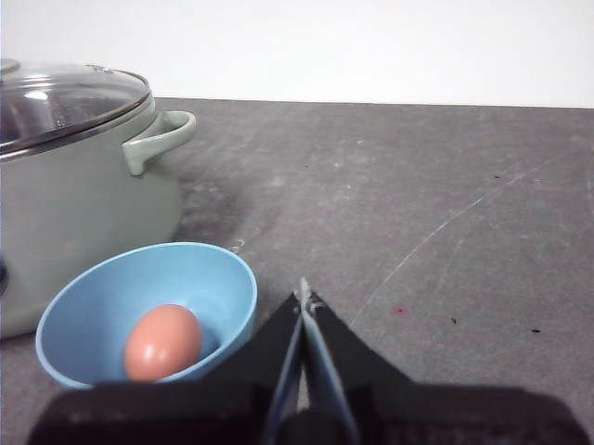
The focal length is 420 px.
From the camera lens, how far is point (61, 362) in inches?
8.77

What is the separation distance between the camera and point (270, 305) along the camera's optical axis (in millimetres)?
318

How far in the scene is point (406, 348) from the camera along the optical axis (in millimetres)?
277

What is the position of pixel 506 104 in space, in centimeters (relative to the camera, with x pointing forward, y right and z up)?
(70.6, 33.8, 19.7)

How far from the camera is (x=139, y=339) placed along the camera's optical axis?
24.3 centimetres

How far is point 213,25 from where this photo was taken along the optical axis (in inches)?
29.50

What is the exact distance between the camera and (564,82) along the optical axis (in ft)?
2.19

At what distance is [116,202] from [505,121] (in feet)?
1.88

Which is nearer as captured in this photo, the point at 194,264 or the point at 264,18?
the point at 194,264

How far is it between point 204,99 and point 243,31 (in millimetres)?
155

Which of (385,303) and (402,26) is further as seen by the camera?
(402,26)

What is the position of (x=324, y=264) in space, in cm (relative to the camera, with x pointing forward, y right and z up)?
(35.7, 1.7, -3.7)

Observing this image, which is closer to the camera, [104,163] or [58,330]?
[58,330]

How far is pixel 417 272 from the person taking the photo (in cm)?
34.3

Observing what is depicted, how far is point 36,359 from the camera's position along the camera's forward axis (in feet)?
0.92

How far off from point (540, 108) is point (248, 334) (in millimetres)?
667
